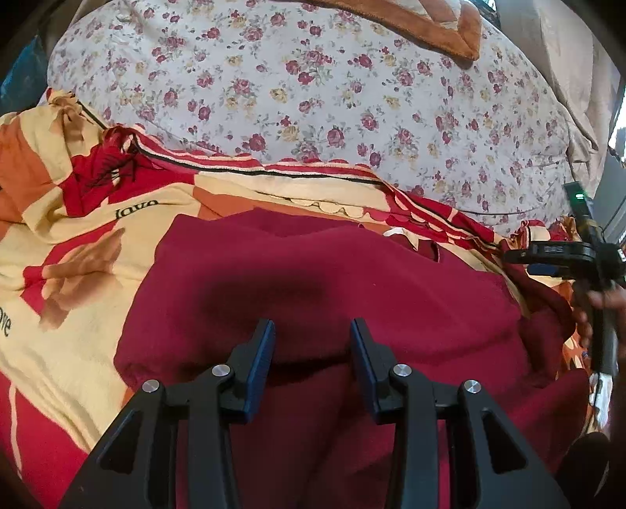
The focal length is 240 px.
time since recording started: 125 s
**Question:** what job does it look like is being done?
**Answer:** it looks like someone is using hand-held grippers to handle or fold a piece of clothing.

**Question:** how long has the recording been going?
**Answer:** it's been going for 125 seconds.

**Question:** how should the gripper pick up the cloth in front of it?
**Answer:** pinch an edge gently and lift slowly

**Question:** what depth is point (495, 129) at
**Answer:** 13.4 in.

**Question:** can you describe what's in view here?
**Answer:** two black gripper jaws reach in from the bottom over a dark red piece of clothing lying on a red, orange and cream patterned cloth. behind it is a white fabric surface with small flowers. on the right, a hand holds another black device.

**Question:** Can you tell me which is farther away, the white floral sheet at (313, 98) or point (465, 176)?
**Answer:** Point (465, 176).

